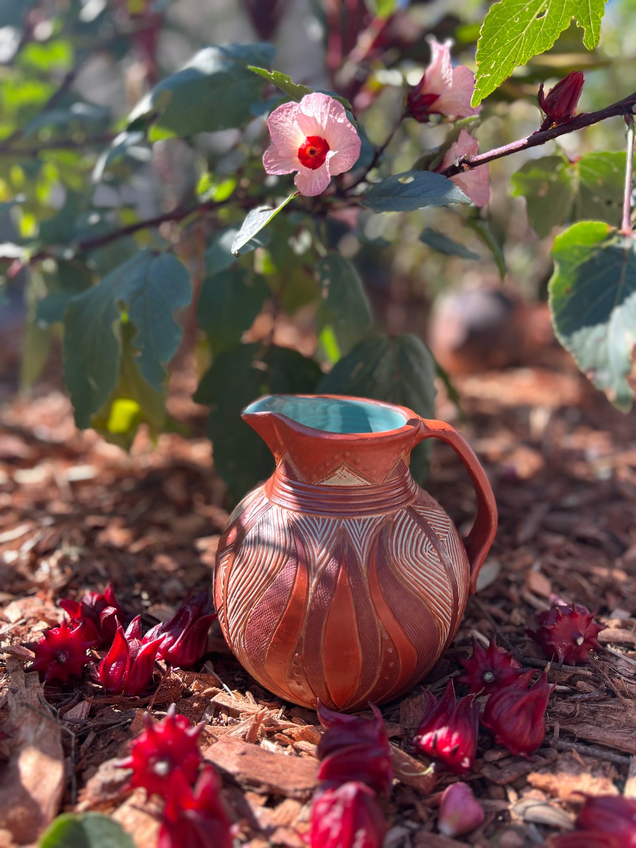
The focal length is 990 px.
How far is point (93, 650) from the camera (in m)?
0.567
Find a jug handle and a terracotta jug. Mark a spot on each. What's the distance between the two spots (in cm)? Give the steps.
Jug handle: at (482, 491), depth ≈ 54.8 cm
Terracotta jug: at (346, 553), depth ≈ 49.7 cm
Offset across the image ≈ 8.1 cm
Depth offset = 54.8 - 49.7 = 5.1 cm
Straight-line distance = sqrt(offset across the image^2 + depth offset^2) = sqrt(8.1^2 + 5.1^2) = 9.6 cm
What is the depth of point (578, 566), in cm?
70.0
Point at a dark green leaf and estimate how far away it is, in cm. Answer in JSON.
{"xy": [236, 395], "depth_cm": 69.2}
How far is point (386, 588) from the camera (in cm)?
49.9
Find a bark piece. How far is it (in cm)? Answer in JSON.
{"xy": [264, 768], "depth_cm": 48.6}
